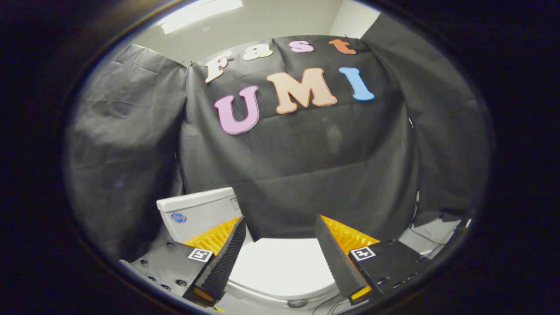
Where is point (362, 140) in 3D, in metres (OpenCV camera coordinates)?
(0.433, -0.145, 0.695)

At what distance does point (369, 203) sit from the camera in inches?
26.02

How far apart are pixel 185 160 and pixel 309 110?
0.826m

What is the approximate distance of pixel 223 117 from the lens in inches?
30.19

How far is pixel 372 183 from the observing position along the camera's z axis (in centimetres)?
67.6

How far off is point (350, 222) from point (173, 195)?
3.407 ft

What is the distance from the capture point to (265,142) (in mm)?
744

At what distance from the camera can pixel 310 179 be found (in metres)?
0.717

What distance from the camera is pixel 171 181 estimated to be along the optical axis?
2.197 ft

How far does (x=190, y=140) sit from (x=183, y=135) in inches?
3.65

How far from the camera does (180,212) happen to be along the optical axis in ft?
1.088

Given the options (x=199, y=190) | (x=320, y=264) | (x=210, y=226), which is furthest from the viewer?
(x=199, y=190)

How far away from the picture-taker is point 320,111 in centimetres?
70.6

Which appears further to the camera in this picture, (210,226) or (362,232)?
(362,232)

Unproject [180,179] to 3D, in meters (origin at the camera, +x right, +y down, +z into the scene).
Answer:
(-0.652, 0.118, 0.729)

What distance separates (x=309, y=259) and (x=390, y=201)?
0.605m

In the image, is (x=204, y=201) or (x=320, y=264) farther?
(x=204, y=201)

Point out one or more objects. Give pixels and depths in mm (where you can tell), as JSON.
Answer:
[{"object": "ceiling light", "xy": [201, 13]}, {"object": "black cloth wall", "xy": [306, 153], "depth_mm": 725}]
